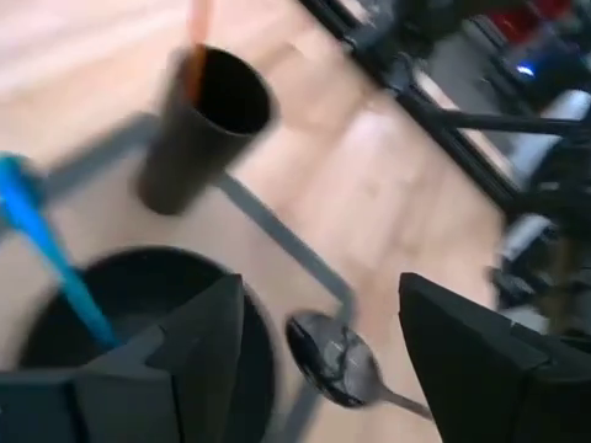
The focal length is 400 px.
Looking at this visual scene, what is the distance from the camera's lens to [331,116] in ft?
1.829

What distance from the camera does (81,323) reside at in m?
0.228

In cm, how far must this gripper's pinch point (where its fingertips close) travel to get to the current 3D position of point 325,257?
32.2

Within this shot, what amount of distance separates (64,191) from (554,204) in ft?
1.259

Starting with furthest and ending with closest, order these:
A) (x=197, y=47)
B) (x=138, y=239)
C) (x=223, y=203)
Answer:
(x=223, y=203), (x=138, y=239), (x=197, y=47)

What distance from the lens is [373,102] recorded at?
641 millimetres

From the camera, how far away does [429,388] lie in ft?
0.290

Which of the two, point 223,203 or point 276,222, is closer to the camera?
point 223,203

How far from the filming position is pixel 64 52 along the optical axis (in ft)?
1.177

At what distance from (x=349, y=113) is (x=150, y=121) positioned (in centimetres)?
30.5

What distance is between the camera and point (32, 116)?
31.5 cm

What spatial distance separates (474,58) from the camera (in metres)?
3.658

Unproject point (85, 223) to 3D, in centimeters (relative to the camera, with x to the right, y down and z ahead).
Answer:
(-16.1, 0.1, 30.1)

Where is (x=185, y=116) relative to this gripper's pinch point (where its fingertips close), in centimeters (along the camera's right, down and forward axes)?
(-7.6, -8.5, 13.5)

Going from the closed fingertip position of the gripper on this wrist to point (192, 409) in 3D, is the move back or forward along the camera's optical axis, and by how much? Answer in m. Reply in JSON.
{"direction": "back", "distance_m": 0.043}

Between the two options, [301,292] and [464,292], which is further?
[464,292]

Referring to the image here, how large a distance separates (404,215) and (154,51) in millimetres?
369

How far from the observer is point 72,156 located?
319 mm

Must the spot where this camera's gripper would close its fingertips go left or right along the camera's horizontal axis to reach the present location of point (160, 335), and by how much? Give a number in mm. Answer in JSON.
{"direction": "left", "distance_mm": 32}

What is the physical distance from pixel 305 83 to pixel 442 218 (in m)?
0.283

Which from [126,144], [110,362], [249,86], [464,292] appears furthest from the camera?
[464,292]

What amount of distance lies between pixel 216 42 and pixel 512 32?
13.309ft

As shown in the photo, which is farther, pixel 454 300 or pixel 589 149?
pixel 589 149

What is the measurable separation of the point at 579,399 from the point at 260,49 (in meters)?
0.552

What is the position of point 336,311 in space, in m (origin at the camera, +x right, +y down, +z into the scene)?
(0.041, 0.092, 0.404)

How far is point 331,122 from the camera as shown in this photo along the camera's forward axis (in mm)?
550

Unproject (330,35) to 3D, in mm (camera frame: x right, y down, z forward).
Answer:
(58, -309, 662)
